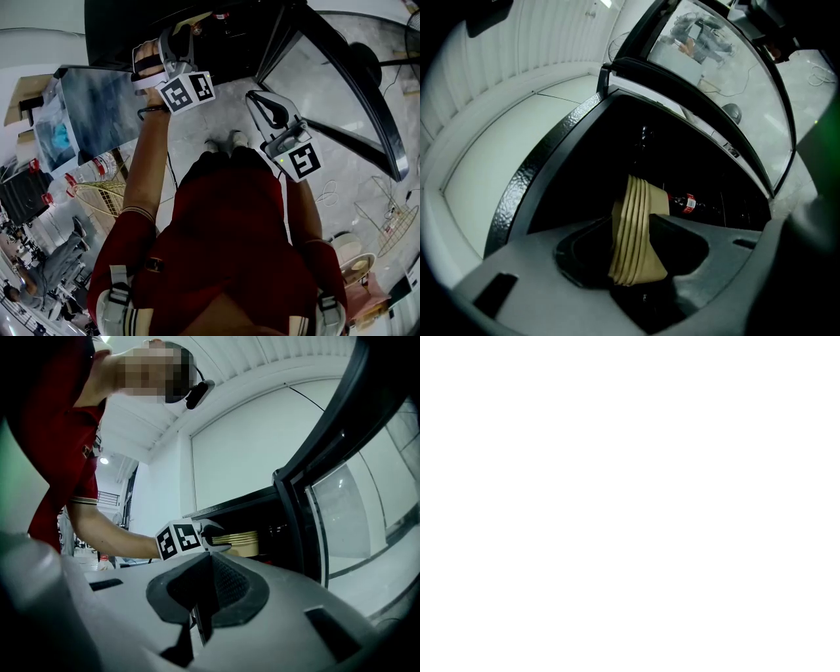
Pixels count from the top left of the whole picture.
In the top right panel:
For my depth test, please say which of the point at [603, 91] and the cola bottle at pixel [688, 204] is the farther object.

The cola bottle at pixel [688, 204]

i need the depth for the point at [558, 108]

93.3 cm

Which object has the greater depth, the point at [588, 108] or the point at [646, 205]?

The point at [646, 205]

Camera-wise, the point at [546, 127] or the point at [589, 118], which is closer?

The point at [589, 118]

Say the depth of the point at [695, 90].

12.2 cm

